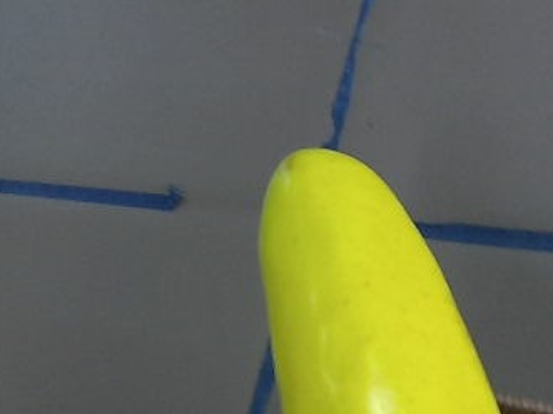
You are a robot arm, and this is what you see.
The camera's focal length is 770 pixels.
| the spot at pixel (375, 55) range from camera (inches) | 17.6 |
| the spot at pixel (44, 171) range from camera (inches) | 20.7 |
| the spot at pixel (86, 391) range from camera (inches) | 17.3 |
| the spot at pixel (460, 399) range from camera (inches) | 4.9 |
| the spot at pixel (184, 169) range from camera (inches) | 18.7 |
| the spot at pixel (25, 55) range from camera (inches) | 22.8 |
